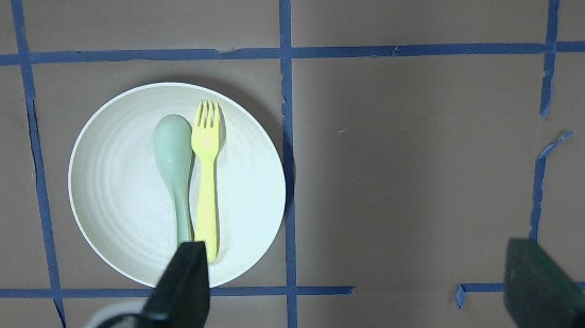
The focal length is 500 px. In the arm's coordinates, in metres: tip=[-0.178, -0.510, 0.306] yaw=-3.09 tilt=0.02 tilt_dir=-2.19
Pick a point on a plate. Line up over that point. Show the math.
Plate: pixel (115, 189)
Going straight down, the gripper lands at: (334, 114)
Offset right in the image ≈ -0.211 m
Offset up in the image ≈ -0.068 m
Image right, in the arm's axes = (cos(yaw), sin(yaw)) = (cos(-3.09), sin(-3.09)) = (-0.999, -0.052)
Image up, in the arm's axes = (-sin(yaw), cos(yaw)) = (0.052, -0.999)
Move = offset right × image right + offset up × image up = -0.211 × (-0.999, -0.052) + (-0.068) × (0.052, -0.999) = (0.207, 0.079) m
Goal = tip + move = (-0.178, -0.510) + (0.207, 0.079) = (0.029, -0.431) m
Distance to move = √(0.207² + 0.079²) = 0.222 m
Already lined up (within 0.02 m)? 0.222 ≥ 0.02, so no
